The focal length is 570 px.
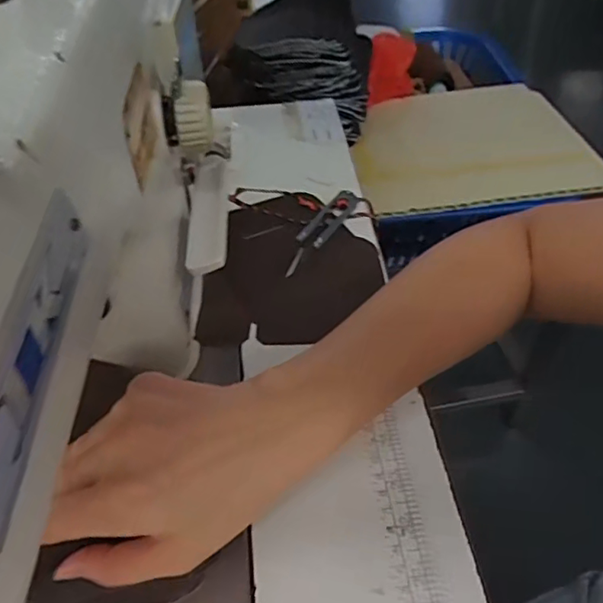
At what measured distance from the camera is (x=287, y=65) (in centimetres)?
62.6

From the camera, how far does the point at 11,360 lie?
0.14 m

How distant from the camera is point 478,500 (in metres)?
1.06

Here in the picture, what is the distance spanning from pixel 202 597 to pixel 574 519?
1.03m

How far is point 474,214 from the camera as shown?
650 mm

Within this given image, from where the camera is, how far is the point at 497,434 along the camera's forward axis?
42.99 inches

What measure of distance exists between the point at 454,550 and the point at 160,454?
0.17 meters

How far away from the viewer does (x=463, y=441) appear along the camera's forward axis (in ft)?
3.52

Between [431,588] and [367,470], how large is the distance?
0.218 feet

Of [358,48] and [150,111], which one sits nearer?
[150,111]

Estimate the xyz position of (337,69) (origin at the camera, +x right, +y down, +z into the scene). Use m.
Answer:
(0.041, -0.264, 0.647)

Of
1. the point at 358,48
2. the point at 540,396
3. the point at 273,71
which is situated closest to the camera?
the point at 273,71

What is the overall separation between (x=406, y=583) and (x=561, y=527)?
0.97 meters

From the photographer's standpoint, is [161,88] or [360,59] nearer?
[161,88]

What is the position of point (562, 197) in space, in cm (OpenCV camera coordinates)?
(29.7, -11.9, 64.7)

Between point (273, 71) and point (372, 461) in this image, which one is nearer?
point (372, 461)

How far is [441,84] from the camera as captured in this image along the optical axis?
35.14 inches

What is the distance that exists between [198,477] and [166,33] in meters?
0.26

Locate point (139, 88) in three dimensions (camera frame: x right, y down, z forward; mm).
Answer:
(-82, -107, 285)

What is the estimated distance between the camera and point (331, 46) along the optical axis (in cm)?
61.9

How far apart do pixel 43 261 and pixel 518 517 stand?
44.14 inches

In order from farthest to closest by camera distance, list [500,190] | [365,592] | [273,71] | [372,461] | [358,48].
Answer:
[358,48] > [500,190] > [273,71] > [372,461] > [365,592]

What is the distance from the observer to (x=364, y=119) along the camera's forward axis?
0.69 m
